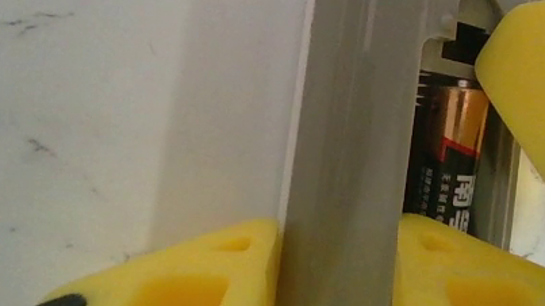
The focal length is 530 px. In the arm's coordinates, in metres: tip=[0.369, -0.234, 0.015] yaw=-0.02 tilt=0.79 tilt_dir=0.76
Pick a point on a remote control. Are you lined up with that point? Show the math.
Remote control: at (363, 108)
Spot straight below the gripper: (332, 244)
Gap right in the picture: about -0.001 m
Gap up in the picture: about 0.025 m
Picture right, in the arm's axes = (cos(yaw), sin(yaw)) = (cos(-0.02), sin(-0.02)) = (1.000, -0.020)
Picture up, in the arm's axes = (-sin(yaw), cos(yaw)) = (0.020, 1.000)
Move = gap right * picture right + gap up * picture up = -0.001 * (1.000, -0.020) + 0.025 * (0.020, 1.000) = (-0.001, 0.025) m
New position = tip + move = (0.369, -0.234) + (-0.001, 0.025) = (0.368, -0.209) m
Length of the move = sqrt((-0.001)^2 + 0.025^2) = 0.025 m
Lined up (within 0.02 m)? 0.025 >= 0.02, so no
